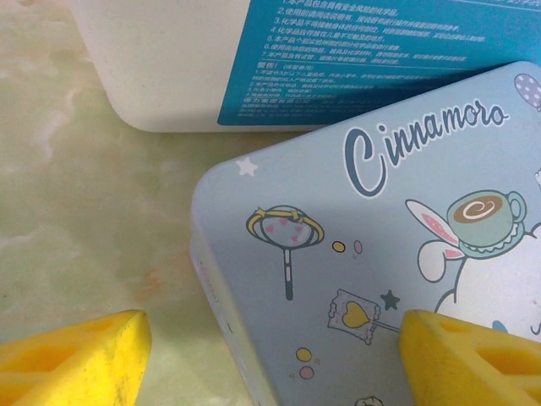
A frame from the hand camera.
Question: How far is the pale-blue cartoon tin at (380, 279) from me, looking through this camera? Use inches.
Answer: 3.8 in from the camera.

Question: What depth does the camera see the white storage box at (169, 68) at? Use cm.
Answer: Maybe 10.6 cm.

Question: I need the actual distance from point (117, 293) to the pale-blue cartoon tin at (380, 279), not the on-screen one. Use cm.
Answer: Roughly 10.8 cm in a straight line.

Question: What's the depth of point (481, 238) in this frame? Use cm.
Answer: Close to 10.8 cm.

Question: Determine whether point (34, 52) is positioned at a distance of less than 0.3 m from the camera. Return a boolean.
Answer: True

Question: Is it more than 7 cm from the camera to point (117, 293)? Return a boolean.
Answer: True

